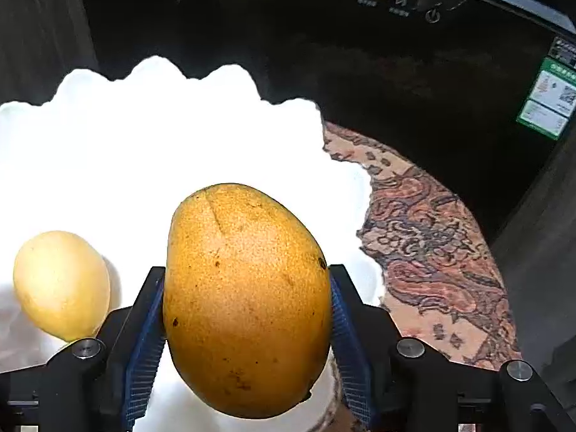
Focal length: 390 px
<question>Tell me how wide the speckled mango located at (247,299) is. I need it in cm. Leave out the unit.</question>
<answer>4.5</answer>
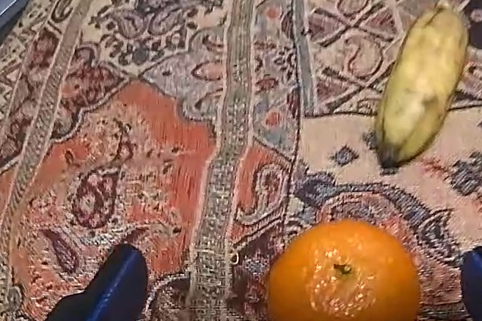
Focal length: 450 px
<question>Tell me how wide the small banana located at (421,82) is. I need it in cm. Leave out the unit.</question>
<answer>2.8</answer>
